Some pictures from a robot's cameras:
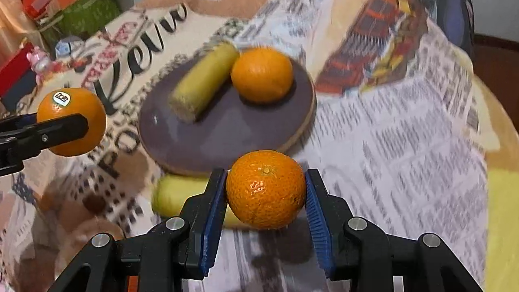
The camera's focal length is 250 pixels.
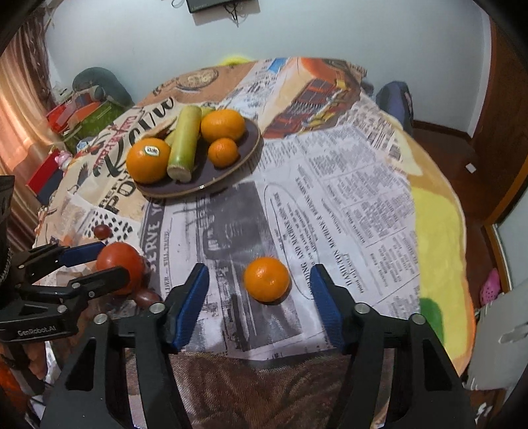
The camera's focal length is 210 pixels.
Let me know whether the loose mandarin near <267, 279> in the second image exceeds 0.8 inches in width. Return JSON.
{"answer": true}
